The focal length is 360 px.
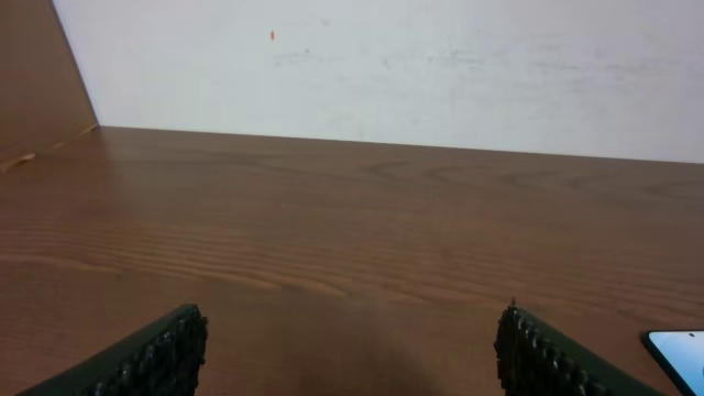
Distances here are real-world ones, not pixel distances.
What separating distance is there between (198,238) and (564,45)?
55.2 centimetres

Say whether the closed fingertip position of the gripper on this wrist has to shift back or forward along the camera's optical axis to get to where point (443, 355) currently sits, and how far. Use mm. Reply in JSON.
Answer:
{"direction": "forward", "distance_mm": 175}

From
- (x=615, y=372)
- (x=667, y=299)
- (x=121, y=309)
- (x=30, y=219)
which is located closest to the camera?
(x=615, y=372)

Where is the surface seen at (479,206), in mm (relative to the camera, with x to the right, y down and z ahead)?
(156, 10, 451)

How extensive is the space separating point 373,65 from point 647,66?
1.300 feet

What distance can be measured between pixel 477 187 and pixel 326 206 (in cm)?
21.2

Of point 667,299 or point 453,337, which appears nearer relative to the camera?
point 453,337

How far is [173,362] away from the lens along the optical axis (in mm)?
80

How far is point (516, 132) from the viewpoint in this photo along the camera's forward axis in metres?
0.58

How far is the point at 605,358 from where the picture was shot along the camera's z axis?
271mm

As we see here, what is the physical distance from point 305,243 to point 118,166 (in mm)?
344

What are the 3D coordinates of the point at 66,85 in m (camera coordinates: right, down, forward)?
(-0.481, -0.189, 0.590)

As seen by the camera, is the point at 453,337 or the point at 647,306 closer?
the point at 453,337

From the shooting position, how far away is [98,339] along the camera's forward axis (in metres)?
0.28

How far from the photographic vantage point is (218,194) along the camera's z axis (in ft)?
1.52

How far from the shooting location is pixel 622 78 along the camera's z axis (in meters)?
0.52

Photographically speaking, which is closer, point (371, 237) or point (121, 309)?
point (121, 309)

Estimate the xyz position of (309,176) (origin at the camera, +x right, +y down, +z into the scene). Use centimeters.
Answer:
(-6.4, -3.1, 51.0)

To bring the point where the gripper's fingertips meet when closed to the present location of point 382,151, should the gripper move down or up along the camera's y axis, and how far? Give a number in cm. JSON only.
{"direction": "up", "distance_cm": 11.1}

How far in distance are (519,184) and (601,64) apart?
8.50 inches

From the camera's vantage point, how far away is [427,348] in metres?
0.28

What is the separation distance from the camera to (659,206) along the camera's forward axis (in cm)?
46.1

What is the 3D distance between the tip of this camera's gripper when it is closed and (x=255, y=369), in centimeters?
19.9

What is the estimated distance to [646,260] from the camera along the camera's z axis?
0.37 m

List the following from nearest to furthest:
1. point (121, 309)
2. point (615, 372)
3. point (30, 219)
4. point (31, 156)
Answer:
point (615, 372) < point (121, 309) < point (30, 219) < point (31, 156)

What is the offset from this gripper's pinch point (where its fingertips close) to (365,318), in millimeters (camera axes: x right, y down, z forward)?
(10, 67, 204)

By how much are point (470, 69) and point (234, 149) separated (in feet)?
1.28
